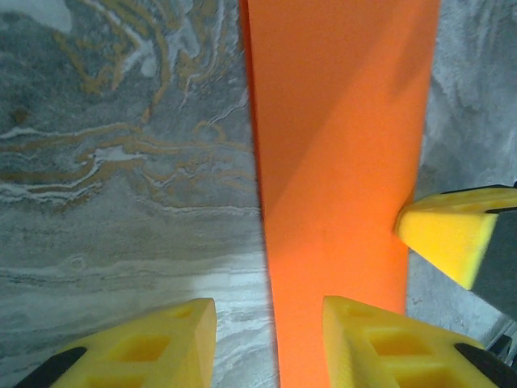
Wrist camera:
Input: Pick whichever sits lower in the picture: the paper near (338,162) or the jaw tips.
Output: The jaw tips
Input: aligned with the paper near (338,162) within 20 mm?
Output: No
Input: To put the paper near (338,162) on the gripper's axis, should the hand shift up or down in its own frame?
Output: up
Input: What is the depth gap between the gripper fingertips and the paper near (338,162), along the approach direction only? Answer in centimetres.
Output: 4.8
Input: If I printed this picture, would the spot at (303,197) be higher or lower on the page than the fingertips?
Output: Higher
